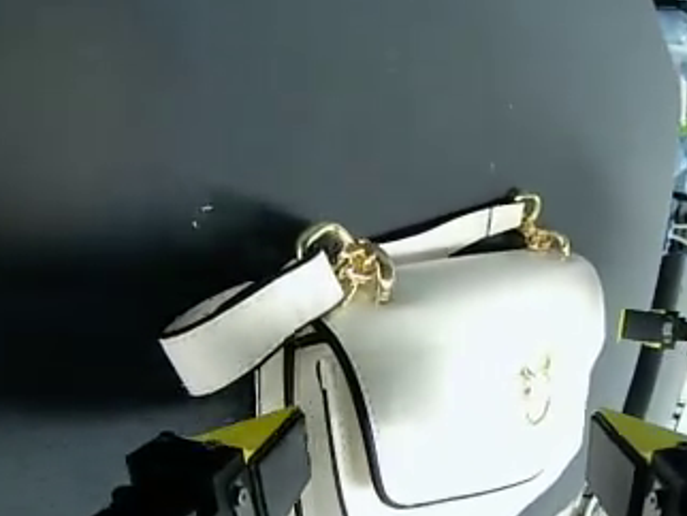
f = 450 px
From the strap @ x=246, y=331 to the bag @ x=449, y=416 it is 0.072 m.
Of the bag @ x=449, y=416 and the strap @ x=246, y=331, the shallower in depth is the strap.
The camera sees point x=359, y=502 at a depth of 0.123 m.
Between point x=685, y=71 and point x=346, y=288, the one that comes first in depth is point x=346, y=288.
The estimated depth of point x=120, y=35 from the camera is 0.107 m.
The camera is separated from point x=212, y=442 by 0.090 m.
Point x=318, y=54 has a depth from the camera of 0.150 m.
The estimated depth of point x=444, y=431 from the camera is 0.137 m.
